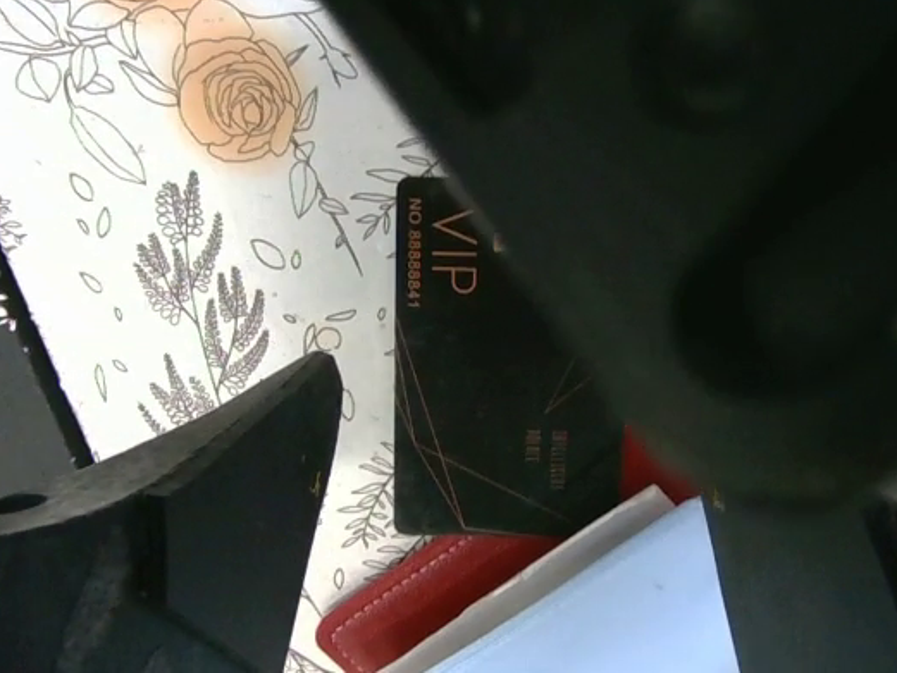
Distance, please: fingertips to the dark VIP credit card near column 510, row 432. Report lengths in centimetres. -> It's 3.5 centimetres.
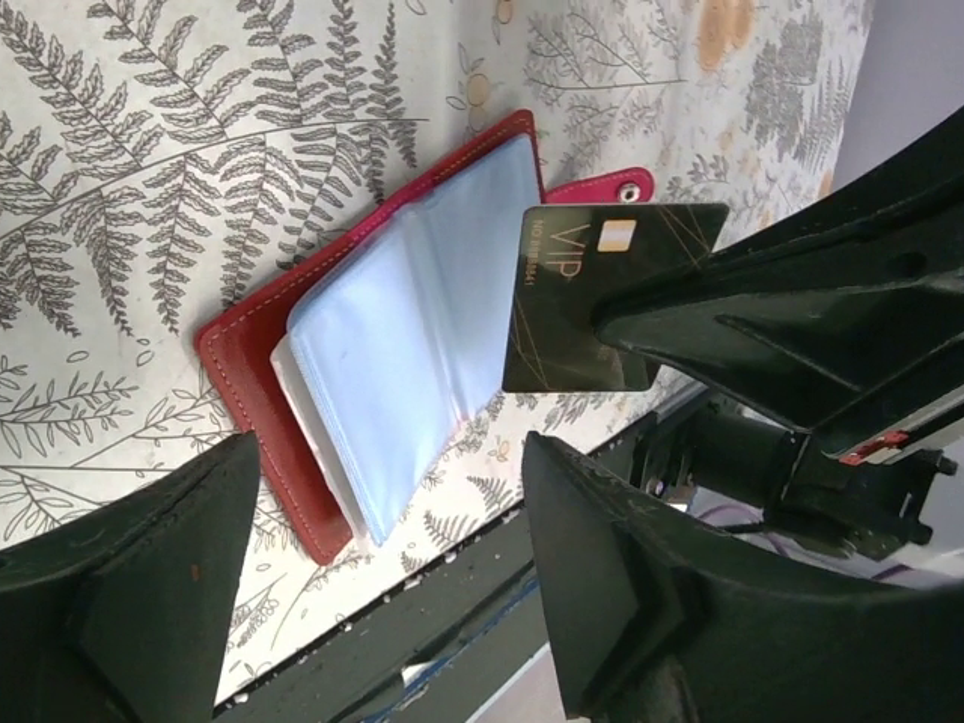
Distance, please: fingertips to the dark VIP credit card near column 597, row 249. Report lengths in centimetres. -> It's 8.4 centimetres.
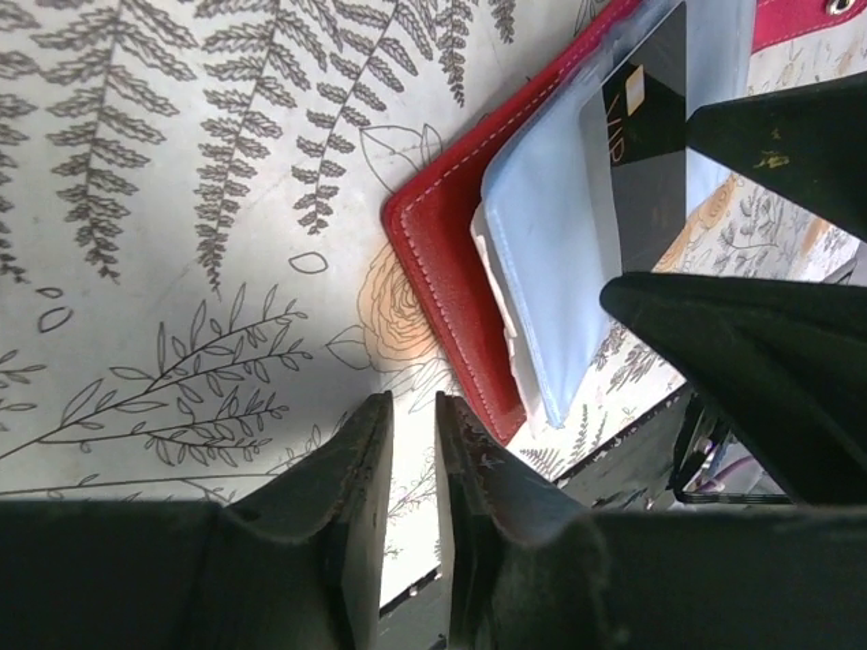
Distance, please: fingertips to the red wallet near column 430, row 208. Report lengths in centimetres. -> It's 5.0 centimetres.
